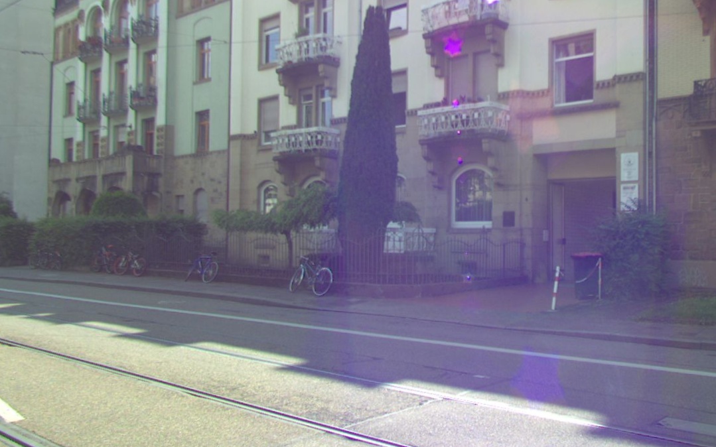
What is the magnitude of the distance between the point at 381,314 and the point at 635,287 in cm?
621

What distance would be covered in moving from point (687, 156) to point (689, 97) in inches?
66.8

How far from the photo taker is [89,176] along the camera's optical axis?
36768 millimetres

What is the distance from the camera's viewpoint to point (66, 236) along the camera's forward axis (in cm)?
2850

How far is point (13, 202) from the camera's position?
166 feet

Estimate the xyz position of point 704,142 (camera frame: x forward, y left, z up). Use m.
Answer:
(15.54, -8.69, 1.98)

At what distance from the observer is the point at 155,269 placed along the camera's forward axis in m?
26.3

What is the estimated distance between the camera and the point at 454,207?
21865 mm

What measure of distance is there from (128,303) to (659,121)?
14179 mm

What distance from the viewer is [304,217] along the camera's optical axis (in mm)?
19210

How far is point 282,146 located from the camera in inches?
1135

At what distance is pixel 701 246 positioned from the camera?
16.1 metres

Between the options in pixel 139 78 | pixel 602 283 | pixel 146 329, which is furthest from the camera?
pixel 139 78

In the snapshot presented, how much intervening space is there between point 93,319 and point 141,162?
22125mm

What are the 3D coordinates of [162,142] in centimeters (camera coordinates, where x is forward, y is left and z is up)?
(3472, 950, 394)

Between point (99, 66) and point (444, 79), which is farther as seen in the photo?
point (99, 66)

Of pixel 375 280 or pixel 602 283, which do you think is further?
pixel 375 280

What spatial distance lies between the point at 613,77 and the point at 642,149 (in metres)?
2.31

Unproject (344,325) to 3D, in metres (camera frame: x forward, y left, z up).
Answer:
(11.99, 0.20, -1.78)

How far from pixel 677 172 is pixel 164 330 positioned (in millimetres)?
12991

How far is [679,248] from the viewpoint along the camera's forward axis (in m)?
16.5

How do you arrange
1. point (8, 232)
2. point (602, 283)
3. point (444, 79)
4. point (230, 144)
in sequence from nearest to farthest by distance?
point (602, 283) < point (444, 79) < point (230, 144) < point (8, 232)

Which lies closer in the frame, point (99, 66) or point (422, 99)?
point (422, 99)
